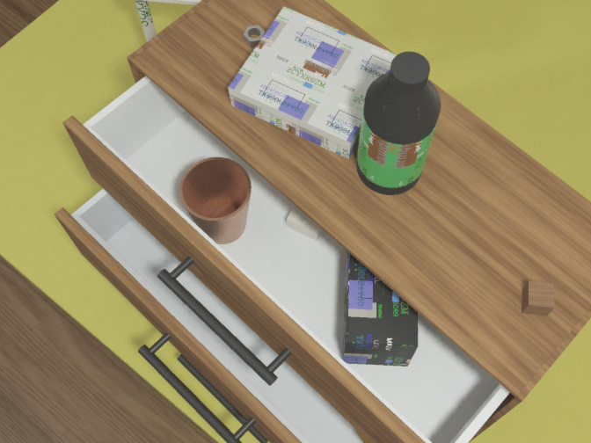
470 mm — is the bottle at [397, 126] closer than that to the camera?
A) Yes
B) No
Answer: B
How much is the distance from the nut at [251, 32] to the cup at [217, 198]?
A) 177 mm
B) 105 mm
Answer: A
Find the difference in distance from the camera, the spot at pixel [332, 432] versus the block at [537, 298].
A) 63 mm
B) 116 mm
C) 214 mm
Answer: C
